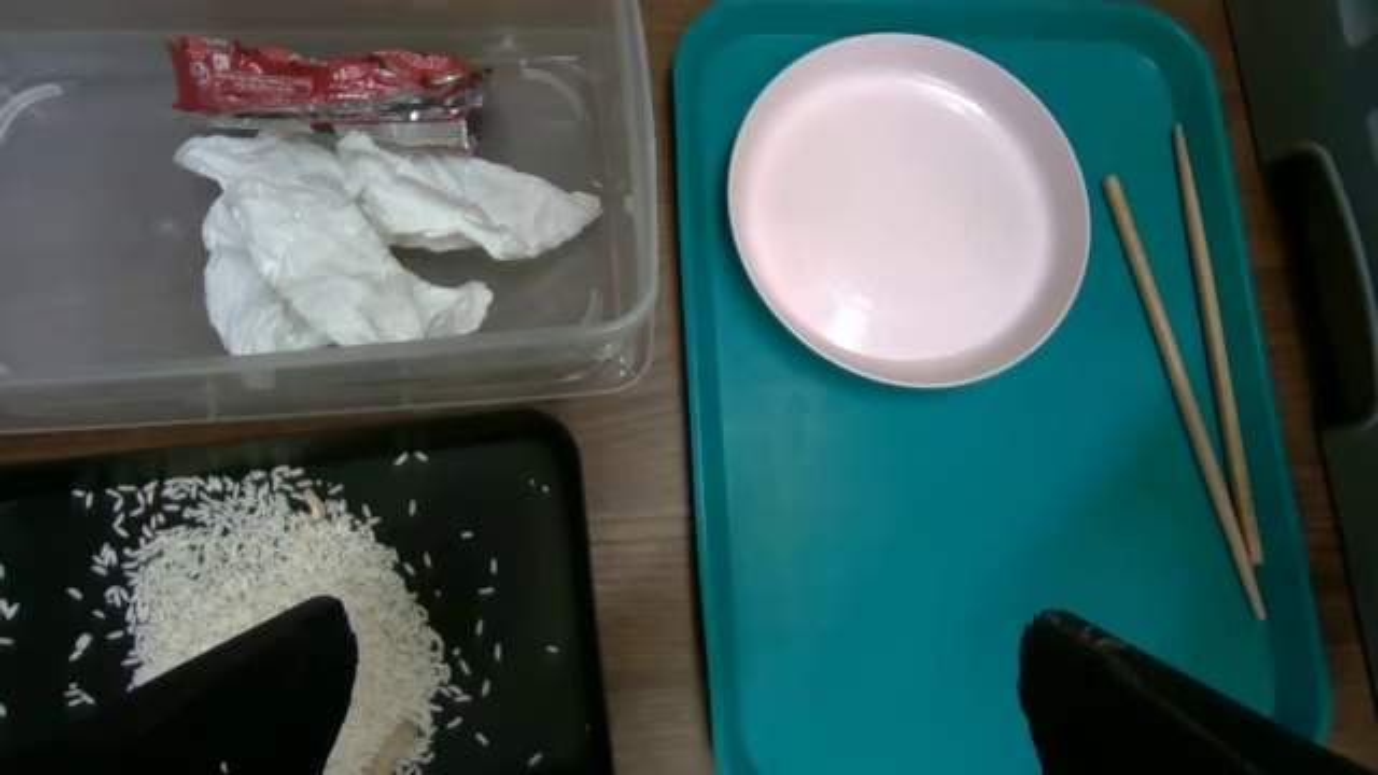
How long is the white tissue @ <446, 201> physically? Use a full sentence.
In real life, the white tissue @ <446, 201> is about 9.9 cm long.
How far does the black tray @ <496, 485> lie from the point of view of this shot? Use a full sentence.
The camera sees the black tray @ <496, 485> at a depth of 32.4 cm.
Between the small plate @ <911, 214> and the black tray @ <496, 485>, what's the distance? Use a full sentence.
Measured point to point, the small plate @ <911, 214> and the black tray @ <496, 485> are 25.1 cm apart.
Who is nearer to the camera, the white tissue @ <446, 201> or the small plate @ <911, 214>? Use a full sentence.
In this photo, of the white tissue @ <446, 201> and the small plate @ <911, 214>, the one closer to the camera is the white tissue.
